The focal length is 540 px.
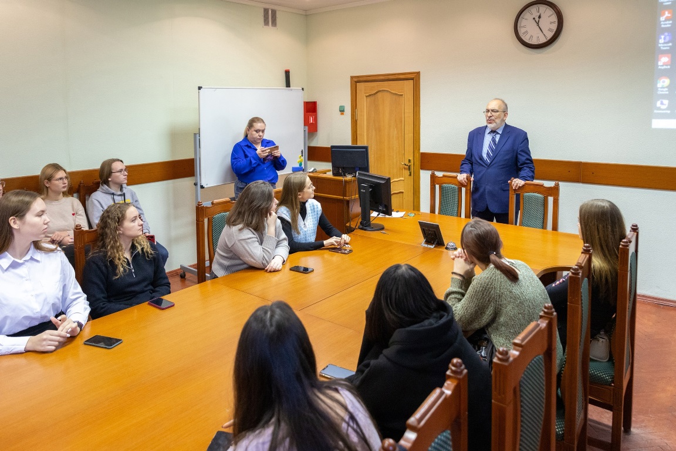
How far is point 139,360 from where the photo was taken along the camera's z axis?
2008 millimetres

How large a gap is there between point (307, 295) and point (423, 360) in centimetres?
124

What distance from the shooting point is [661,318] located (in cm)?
439

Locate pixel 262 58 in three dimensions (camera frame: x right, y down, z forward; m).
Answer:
(-0.88, -1.95, 6.35)

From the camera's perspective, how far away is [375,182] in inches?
160

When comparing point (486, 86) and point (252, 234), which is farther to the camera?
point (486, 86)

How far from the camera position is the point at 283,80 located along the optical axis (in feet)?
21.8

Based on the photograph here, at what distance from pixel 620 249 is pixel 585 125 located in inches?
120

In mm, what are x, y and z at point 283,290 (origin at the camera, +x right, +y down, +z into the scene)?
(-279, 332, 2766)

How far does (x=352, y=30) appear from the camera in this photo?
21.2 ft

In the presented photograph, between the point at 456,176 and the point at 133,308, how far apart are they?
2.98 metres

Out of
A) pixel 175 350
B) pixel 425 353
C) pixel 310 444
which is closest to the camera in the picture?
pixel 310 444

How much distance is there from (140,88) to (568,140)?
4050 millimetres

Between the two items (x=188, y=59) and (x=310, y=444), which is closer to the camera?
(x=310, y=444)

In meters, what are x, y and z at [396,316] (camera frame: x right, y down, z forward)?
(0.18, 0.27, 1.64)

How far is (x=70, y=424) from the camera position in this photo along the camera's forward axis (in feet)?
5.29

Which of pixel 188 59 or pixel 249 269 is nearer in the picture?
pixel 249 269

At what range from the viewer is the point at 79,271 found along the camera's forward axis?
2.72m

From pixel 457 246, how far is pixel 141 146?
10.9ft

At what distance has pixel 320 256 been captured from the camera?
3.42 meters

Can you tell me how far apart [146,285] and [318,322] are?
109cm

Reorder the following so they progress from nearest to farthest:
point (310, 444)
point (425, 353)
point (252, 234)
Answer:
point (310, 444)
point (425, 353)
point (252, 234)

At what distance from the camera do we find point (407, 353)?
59.7 inches
